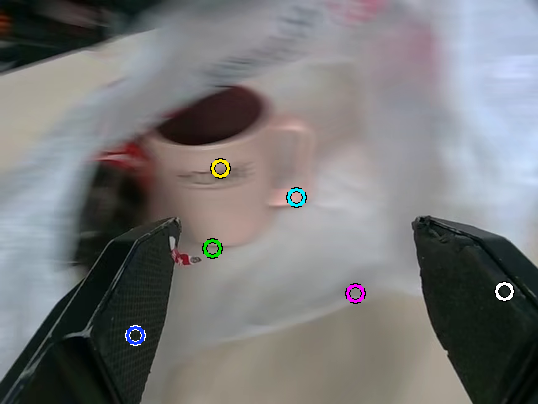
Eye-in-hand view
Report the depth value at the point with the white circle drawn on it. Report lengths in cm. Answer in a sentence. It's about 6.2 cm away.
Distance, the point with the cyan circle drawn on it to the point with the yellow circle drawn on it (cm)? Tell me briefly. Approximately 9.0 cm.
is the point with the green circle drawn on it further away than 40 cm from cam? No
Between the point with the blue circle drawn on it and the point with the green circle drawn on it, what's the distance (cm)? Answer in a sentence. The distance is about 16.2 cm.
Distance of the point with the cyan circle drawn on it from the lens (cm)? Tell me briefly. Depth: 25.5 cm.
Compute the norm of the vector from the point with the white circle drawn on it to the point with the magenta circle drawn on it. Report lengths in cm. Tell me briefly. About 14.2 cm.
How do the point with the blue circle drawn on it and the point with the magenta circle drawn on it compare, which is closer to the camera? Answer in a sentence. The point with the blue circle drawn on it, it seems.
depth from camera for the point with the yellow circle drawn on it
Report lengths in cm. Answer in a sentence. The point with the yellow circle drawn on it sits about 18.0 cm away.
